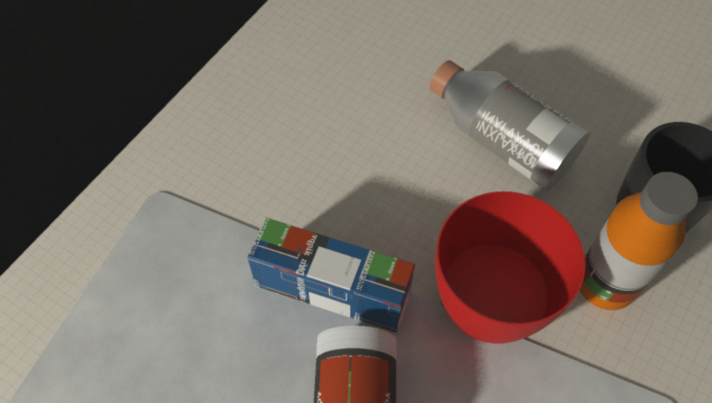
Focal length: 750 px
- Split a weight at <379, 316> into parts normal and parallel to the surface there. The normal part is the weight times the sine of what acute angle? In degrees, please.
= 0
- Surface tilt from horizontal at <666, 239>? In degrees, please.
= 69
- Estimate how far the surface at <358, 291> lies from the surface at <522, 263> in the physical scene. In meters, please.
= 0.138
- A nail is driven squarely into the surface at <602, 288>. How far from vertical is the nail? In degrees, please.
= 90
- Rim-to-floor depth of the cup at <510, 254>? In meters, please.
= 0.062
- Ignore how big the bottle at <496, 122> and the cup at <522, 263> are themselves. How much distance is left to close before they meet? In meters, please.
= 0.048
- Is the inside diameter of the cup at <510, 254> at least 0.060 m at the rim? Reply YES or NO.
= YES
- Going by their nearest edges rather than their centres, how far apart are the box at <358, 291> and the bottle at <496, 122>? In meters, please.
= 0.130
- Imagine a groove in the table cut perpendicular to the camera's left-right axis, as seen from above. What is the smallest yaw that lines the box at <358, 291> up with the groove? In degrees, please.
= 71
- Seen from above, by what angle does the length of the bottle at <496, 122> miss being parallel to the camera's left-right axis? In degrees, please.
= 42
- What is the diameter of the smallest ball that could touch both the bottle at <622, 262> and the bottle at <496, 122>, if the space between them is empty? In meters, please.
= 0.057
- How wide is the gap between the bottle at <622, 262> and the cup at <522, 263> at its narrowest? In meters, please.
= 0.016
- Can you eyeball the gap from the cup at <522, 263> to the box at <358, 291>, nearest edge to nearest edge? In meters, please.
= 0.014
